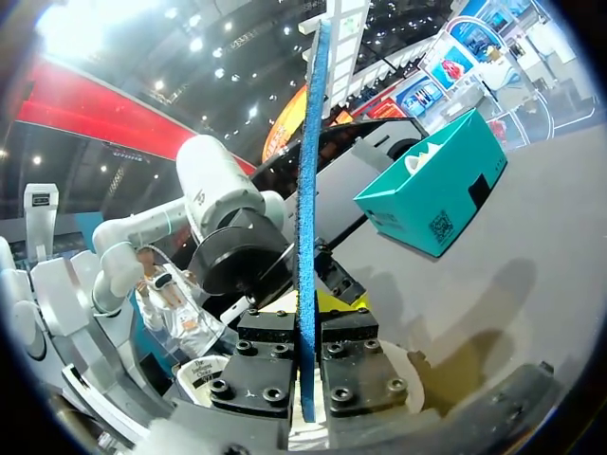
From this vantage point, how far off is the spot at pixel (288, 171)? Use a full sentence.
The camera sees the spot at pixel (288, 171) at a depth of 266.5 cm.
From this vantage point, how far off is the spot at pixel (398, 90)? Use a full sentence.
The camera sees the spot at pixel (398, 90) at a depth of 537.9 cm.
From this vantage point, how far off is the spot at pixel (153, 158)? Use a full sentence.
The camera sees the spot at pixel (153, 158) at a depth of 442.1 cm.
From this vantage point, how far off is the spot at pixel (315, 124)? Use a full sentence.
The camera sees the spot at pixel (315, 124) at a depth of 8.0 cm.
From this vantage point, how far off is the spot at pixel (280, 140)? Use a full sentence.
The camera sees the spot at pixel (280, 140) at a depth of 588.4 cm.
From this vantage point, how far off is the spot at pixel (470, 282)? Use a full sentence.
The camera sees the spot at pixel (470, 282) at a depth of 18.4 cm.
